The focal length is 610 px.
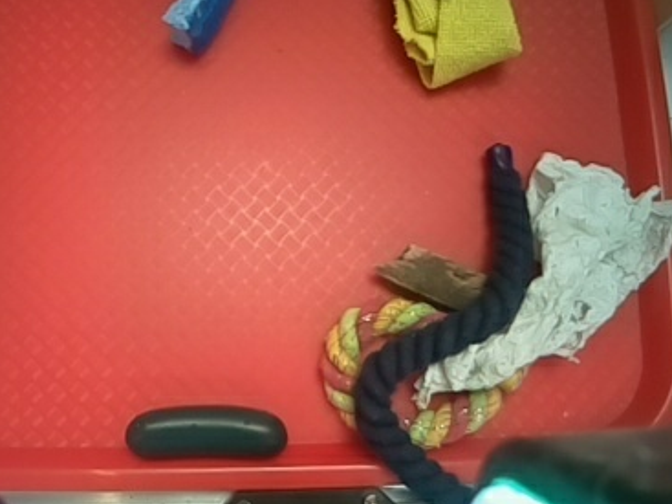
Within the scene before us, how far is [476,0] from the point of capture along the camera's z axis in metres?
0.297

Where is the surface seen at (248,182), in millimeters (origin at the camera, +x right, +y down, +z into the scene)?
(-43, -35, 301)

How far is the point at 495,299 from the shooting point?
27.8 cm

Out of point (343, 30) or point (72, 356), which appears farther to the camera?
point (343, 30)

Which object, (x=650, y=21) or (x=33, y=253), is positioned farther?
(x=650, y=21)

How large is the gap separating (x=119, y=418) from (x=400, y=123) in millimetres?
201

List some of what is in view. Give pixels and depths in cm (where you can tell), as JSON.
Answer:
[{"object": "rope ring", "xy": [341, 350]}, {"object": "white papery rag", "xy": [583, 272], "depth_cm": 29.4}, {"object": "navy rope", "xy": [445, 347]}]

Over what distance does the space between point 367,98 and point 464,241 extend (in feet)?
0.285

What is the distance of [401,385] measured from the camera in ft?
0.939

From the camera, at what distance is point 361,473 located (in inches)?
10.70

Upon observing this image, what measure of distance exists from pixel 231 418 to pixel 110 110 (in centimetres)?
16.3

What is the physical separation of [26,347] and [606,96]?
0.321m

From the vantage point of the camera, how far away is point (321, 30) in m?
0.321

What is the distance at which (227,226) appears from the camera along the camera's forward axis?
29.5 centimetres

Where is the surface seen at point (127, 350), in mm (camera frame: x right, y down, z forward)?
(-99, 46, 277)

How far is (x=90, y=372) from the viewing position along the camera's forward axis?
0.272 m

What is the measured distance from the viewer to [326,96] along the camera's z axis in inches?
12.39
